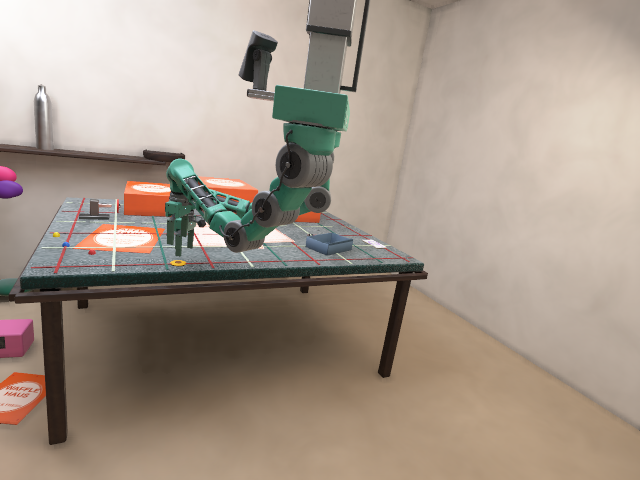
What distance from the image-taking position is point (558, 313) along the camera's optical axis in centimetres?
256.3

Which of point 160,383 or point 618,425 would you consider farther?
point 618,425

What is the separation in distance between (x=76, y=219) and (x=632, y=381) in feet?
10.428

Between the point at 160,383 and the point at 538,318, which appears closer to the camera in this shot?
the point at 160,383

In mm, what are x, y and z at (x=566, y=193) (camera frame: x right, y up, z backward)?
(1617, 305, -2518)

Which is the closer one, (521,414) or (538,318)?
(521,414)

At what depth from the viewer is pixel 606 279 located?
2.310 metres

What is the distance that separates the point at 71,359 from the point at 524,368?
110.49 inches

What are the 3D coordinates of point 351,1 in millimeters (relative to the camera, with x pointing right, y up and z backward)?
(89, 671, -1079)

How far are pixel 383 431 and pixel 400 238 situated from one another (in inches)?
94.50

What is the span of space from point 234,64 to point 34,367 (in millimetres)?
2410

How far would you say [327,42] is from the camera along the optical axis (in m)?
1.120

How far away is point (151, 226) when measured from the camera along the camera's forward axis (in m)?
2.055

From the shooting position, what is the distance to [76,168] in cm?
275.3

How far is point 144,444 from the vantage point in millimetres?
1606

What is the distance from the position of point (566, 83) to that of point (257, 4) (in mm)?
2278

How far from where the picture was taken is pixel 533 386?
95.95 inches

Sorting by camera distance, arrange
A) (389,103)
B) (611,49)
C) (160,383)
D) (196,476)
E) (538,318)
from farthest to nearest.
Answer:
(389,103) > (538,318) > (611,49) > (160,383) > (196,476)

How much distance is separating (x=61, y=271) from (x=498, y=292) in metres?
2.821

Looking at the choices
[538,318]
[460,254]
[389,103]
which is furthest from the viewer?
[389,103]

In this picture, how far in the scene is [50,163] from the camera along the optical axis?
2.676 m

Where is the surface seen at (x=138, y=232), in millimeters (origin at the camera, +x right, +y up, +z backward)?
(-907, 37, -1918)

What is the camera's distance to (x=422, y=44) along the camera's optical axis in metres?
3.679
